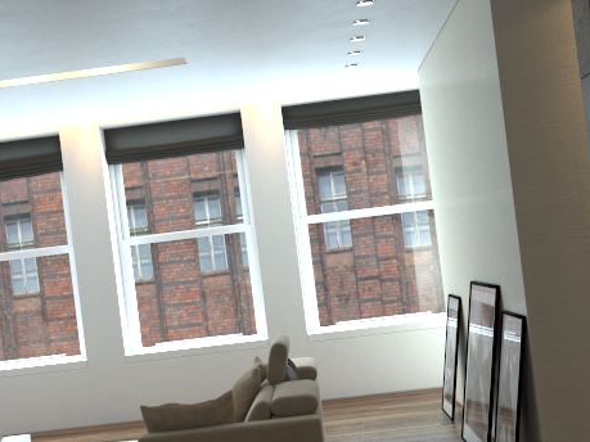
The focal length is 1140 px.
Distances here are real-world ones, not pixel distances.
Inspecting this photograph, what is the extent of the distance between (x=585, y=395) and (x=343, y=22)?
3003mm

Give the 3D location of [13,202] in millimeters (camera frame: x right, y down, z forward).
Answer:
(-2935, -194, 11795)

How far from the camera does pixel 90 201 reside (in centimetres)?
1141

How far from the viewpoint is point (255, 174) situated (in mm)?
11389

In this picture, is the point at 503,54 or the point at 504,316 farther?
the point at 504,316

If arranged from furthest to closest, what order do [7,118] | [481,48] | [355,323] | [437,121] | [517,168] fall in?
[355,323]
[7,118]
[437,121]
[481,48]
[517,168]

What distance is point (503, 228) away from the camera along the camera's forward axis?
6.80 m

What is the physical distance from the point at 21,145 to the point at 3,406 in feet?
8.80

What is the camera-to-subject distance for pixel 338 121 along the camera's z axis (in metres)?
11.6

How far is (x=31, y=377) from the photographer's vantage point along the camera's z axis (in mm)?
11368

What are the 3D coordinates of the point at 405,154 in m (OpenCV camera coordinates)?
(1.13, -0.67, 11.75)

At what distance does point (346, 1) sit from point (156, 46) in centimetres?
143

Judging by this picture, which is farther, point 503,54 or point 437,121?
point 437,121

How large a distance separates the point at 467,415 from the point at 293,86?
3.68 m

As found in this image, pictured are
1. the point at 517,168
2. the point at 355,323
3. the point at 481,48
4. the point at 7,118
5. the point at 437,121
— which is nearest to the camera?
the point at 517,168

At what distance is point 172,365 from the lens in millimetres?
11350

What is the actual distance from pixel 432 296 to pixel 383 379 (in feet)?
3.36

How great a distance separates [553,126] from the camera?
20.9 feet

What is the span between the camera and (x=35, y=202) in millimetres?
11794

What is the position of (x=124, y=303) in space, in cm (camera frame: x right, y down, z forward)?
(-176, 85, 1165)

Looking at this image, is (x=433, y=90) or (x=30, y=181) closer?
(x=433, y=90)

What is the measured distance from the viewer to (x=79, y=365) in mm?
11366

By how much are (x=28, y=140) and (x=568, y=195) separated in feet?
22.6
